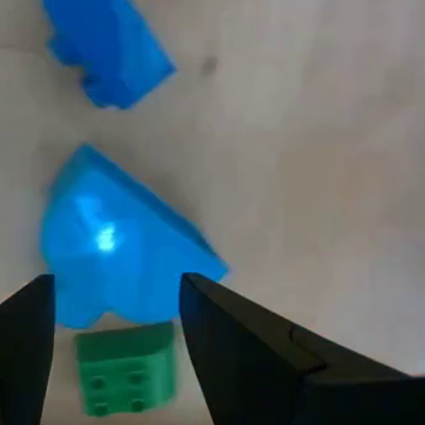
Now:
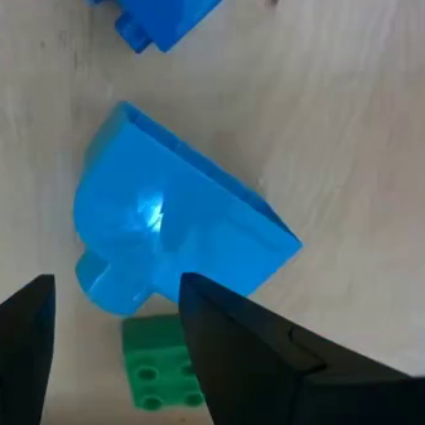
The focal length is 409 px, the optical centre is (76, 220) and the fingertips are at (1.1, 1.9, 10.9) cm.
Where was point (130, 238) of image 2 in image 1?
[90, 260]
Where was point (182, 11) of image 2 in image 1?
[138, 79]
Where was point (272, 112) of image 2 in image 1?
[209, 158]
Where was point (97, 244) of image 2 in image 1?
[61, 264]
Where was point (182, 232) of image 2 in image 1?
[133, 257]
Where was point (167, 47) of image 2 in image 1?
[125, 106]
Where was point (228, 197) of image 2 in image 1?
[170, 229]
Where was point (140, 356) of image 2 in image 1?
[92, 367]
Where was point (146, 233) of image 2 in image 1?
[103, 256]
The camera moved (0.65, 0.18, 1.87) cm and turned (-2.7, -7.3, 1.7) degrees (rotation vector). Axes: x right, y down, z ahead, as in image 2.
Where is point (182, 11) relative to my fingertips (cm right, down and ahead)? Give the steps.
Same point in image 1: (138, 79)
Lens distortion: small
Without the rotation = (138, 79) rotated by (2.7, 7.3, -1.7) degrees = (190, 50)
Parallax in y = 50 - 11 = 39 px
Pixels from centre = 50 - 220 = -170 px
Depth = (focal length · move down - pixels from centre · move ahead) / parallax = (409 · 0.18 - (-170) · 1.87) / 39 = (73.62 - (-317.9)) / 39 = 391.52 / 39 = 10.0 cm
Right of the camera = (x - centre x) · depth / focal length = (182 - 76) · 10.0 / 409 = 2.6 cm
Down from the camera = (y - centre y) · depth / focal length = (11 - 220) · 10.0 / 409 = -5.1 cm
Offset = (right, down, depth) - fingertips = (2.6, -5.1, 10.0) - (1.1, 1.9, 10.9) = (1.5, -7.0, -0.9) cm
If I closed now, would that point be between the fingertips? no
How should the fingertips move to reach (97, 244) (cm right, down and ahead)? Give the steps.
Same point in image 1: (61, 264)
Lens distortion: small
Without the rotation = (61, 264) rotated by (2.7, 7.3, -1.7) degrees = (114, 244)
Parallax in x = 114 - 97 = 17 px
Pixels from centre = 114 - 76 = 38 px
Depth = (focal length · move right - pixels from centre · move ahead) / parallax = (409 · 0.65 - 38 · 1.87) / 17 = (265.85 - 71.06) / 17 = 194.79 / 17 = 11.5 cm
Right of the camera = (x - centre x) · depth / focal length = (97 - 76) · 11.5 / 409 = 0.6 cm
Down from the camera = (y - centre y) · depth / focal length = (244 - 220) · 11.5 / 409 = 0.7 cm
Offset = (right, down, depth) - fingertips = (0.6, 0.7, 11.5) - (1.1, 1.9, 10.9) = (-0.5, -1.2, 0.6) cm
If I closed now, would that point be between the fingertips? maybe
